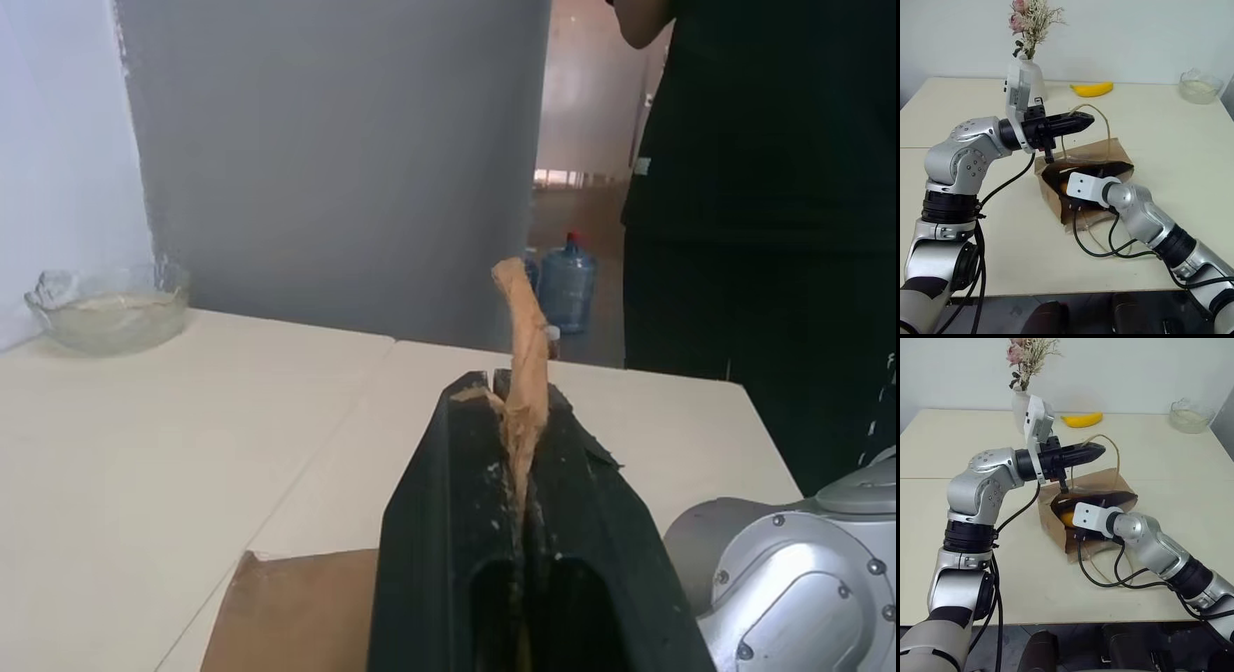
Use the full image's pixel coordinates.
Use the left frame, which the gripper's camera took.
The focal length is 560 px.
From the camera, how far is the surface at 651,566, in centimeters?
Around 6.0 centimeters

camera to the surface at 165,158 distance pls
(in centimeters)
Around 73.2 centimeters

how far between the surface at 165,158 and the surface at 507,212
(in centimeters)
Around 49.0 centimeters

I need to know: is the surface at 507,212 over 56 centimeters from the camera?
Yep

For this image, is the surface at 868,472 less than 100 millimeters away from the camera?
Nope

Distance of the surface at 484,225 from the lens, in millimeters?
Around 858 millimeters

